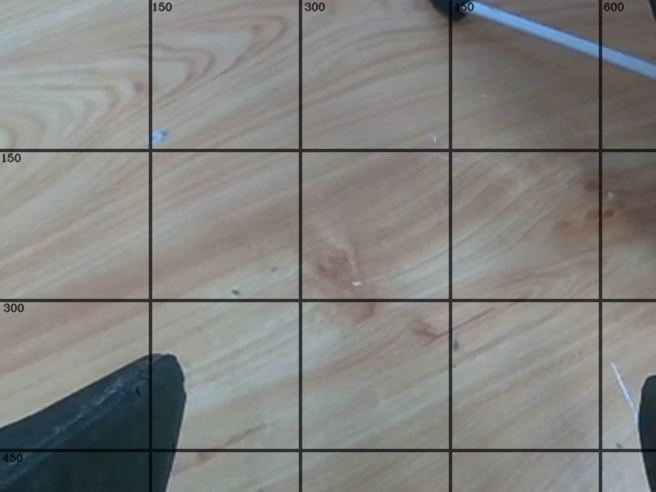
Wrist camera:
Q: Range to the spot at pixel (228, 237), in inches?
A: 10.4
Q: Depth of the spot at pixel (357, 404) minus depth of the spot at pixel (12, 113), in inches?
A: -1.6
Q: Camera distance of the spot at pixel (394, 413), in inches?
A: 9.5
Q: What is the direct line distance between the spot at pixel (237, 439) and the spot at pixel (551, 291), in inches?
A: 4.3
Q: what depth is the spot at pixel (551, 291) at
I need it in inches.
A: 10.0
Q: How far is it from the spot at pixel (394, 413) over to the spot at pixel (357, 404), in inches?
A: 0.5
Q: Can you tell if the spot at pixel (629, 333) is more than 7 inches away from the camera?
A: Yep
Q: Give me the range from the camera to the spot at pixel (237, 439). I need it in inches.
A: 9.4
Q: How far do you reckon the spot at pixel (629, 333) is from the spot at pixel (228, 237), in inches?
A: 5.3
